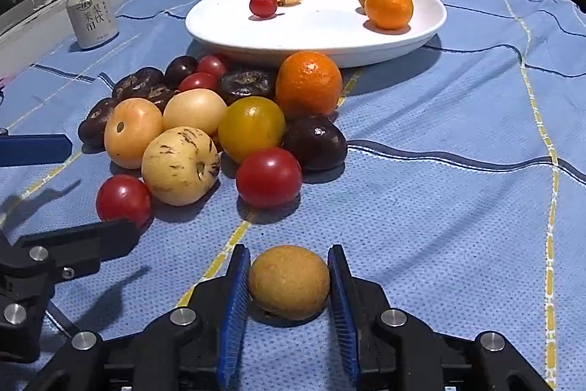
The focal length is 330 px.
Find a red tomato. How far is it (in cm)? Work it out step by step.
Position in the image: (271, 174)
Edges: (236, 182), (301, 173)
Size in the image = sqrt((301 - 236)**2 + (182 - 173)**2) = 66 px
Real size ~ 3.1 cm
Distance = focal length * real size / size in the image = 330 * 3.1 / 66 = 15.5 cm
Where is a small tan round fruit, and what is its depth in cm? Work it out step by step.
Position in the image: (288, 279)
Edges: (250, 268), (327, 294)
Size in the image = sqrt((327 - 250)**2 + (294 - 268)**2) = 81 px
Real size ~ 2.9 cm
Distance = focal length * real size / size in the image = 330 * 2.9 / 81 = 11.8 cm
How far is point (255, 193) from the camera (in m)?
0.15
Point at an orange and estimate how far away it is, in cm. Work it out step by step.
Position in the image: (310, 79)
Edges: (275, 87), (341, 80)
Size in the image = sqrt((341 - 275)**2 + (87 - 80)**2) = 66 px
Real size ~ 4.0 cm
Distance = focal length * real size / size in the image = 330 * 4.0 / 66 = 20.0 cm
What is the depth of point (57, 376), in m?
0.05
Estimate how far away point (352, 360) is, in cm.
7.1
